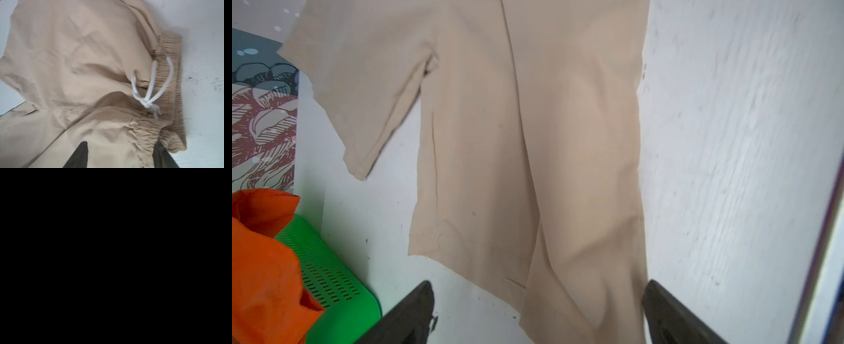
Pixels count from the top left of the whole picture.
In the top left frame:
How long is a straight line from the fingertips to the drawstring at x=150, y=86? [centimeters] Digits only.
11.4

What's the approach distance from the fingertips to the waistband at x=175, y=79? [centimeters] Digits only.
11.7

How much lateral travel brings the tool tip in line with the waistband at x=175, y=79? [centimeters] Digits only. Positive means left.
-8.5

